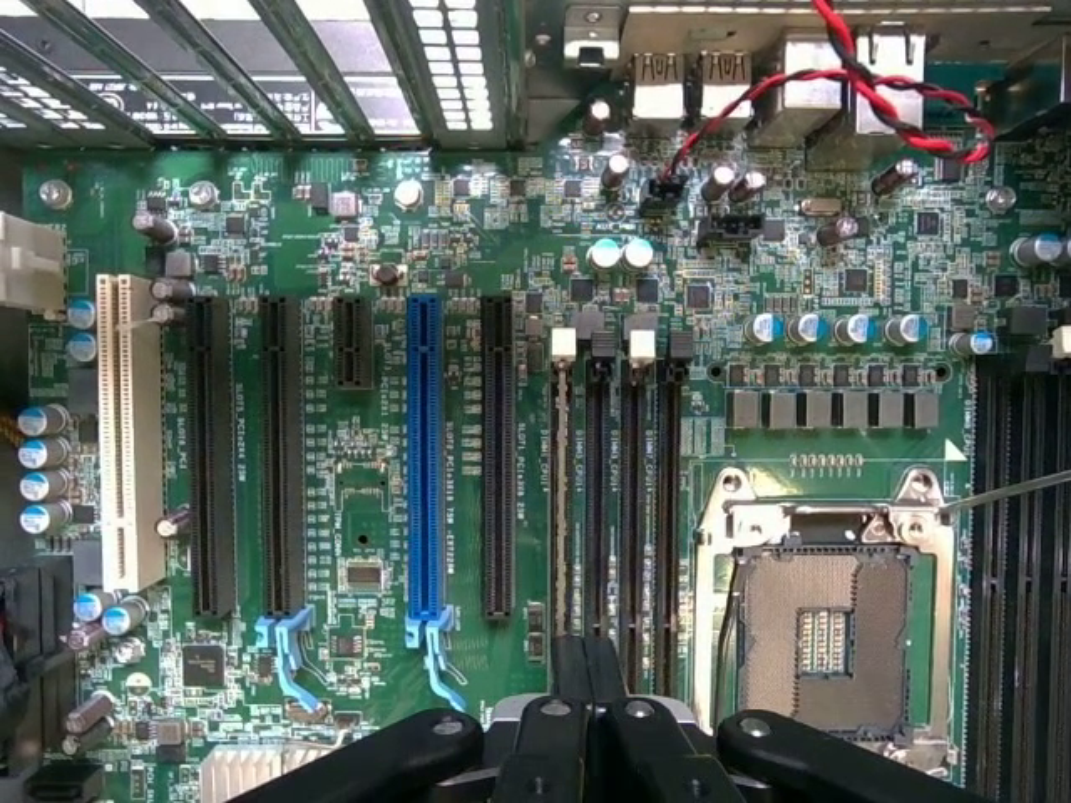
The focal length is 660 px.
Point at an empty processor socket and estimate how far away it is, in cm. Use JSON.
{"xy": [832, 628], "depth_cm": 19.4}
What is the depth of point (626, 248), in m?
0.183
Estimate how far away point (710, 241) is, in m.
0.191
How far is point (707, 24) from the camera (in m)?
0.157
